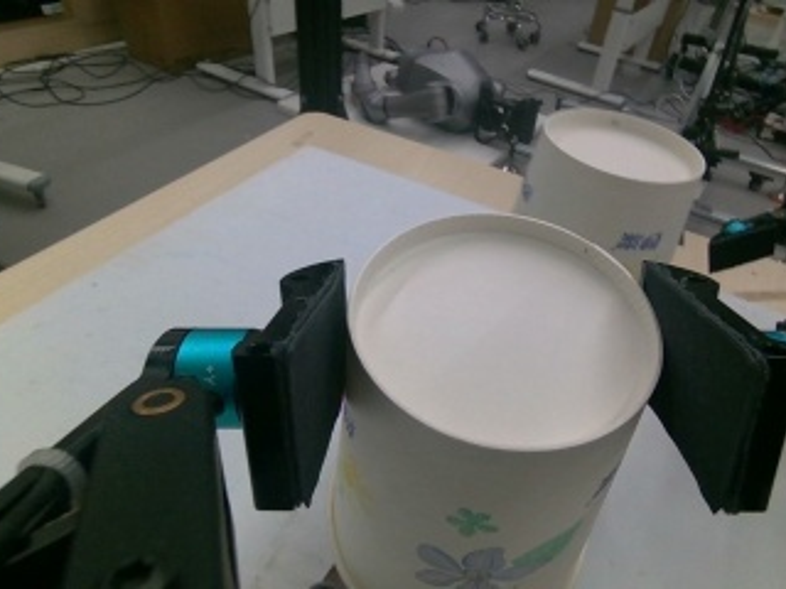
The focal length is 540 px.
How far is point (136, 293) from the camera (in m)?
0.374
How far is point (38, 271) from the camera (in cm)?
39.8
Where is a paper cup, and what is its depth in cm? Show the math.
Position in the image: (615, 170)
Edges: (536, 146), (683, 220)
Span in pixels = √((683 - 536)² + (220 - 146)²) = 165 px
Real span ≈ 5.2 cm
Depth = focal length · real span / span in pixels = 540 · 5.2 / 165 = 17.0 cm
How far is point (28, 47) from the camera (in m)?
2.065
